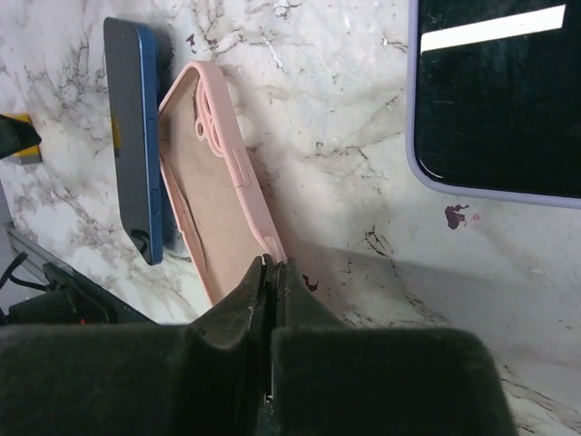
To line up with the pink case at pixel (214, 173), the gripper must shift left.
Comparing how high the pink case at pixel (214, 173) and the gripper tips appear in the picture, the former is higher.
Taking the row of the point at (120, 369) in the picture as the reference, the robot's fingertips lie above it.
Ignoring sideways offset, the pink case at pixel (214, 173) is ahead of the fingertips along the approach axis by 5.4cm.
